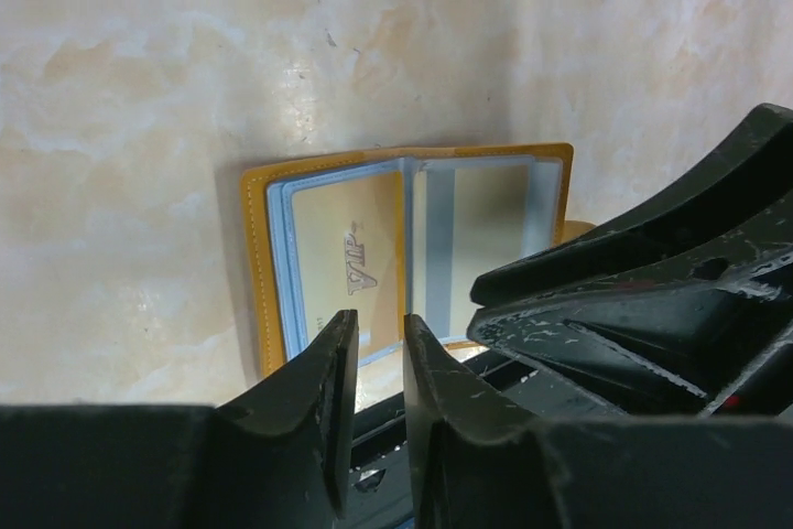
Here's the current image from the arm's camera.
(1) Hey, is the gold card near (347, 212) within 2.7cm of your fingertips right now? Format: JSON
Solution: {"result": false}
